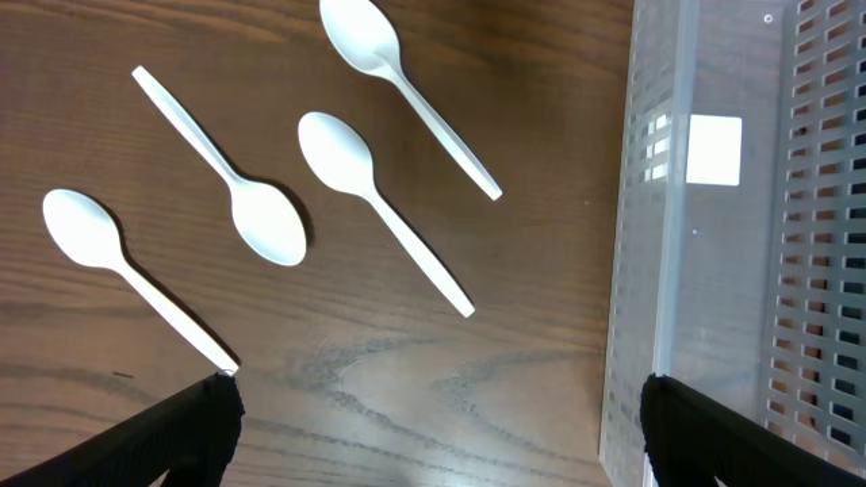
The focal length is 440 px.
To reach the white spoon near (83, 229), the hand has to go left.
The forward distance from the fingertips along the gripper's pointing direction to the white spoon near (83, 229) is 18.7 centimeters.
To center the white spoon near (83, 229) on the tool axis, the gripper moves 23.0 centimeters left and 4.4 centimeters down.
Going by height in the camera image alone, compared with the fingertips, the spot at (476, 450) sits lower.
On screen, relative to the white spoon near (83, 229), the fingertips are lower.
